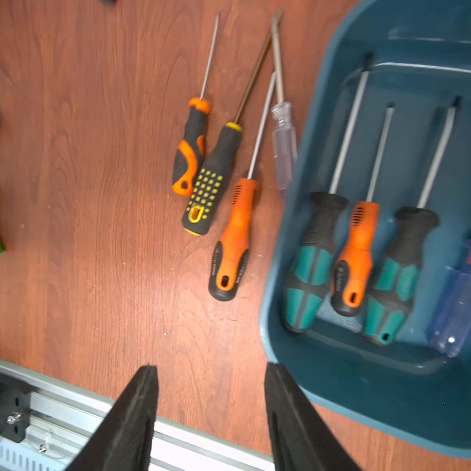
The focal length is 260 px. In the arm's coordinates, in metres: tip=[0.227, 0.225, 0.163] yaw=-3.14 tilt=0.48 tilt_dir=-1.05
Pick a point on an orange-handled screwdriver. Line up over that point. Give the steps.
Orange-handled screwdriver: at (232, 240)
Where the gripper would land: (259, 282)
Gap right in the image ≈ -0.021 m
Gap up in the image ≈ 0.038 m
Image right, in the arm's axes = (cos(yaw), sin(yaw)) = (cos(-3.14), sin(-3.14)) = (-1.000, -0.002)
Image up, in the arm's axes = (-sin(yaw), cos(yaw)) = (0.002, -1.000)
Move = gap right · image right + gap up · image up = -0.021 · (-1.000, -0.002) + 0.038 · (0.002, -1.000) = (0.021, -0.038) m
Goal = tip + move = (0.227, 0.225) + (0.021, -0.038) = (0.248, 0.187) m
Distance to move = √(0.021² + (-0.038)²) = 0.043 m
Already lined up (within 0.02 m)? 0.043 ≥ 0.02, so no
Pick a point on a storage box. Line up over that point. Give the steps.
Storage box: at (460, 412)
Where the gripper would land: (259, 282)
Gap right in the image ≈ 0.135 m
Gap up in the image ≈ -0.060 m
Image right, in the arm's axes = (cos(yaw), sin(yaw)) = (cos(-3.14), sin(-3.14)) = (-1.000, -0.002)
Image up, in the arm's axes = (-sin(yaw), cos(yaw)) = (0.002, -1.000)
Move = gap right · image right + gap up · image up = 0.135 · (-1.000, -0.002) + (-0.060) · (0.002, -1.000) = (-0.135, 0.060) m
Goal = tip + move = (0.227, 0.225) + (-0.135, 0.060) = (0.092, 0.285) m
Distance to move = √((-0.135)² + 0.060²) = 0.148 m
Already lined up (within 0.02 m)? 0.148 ≥ 0.02, so no
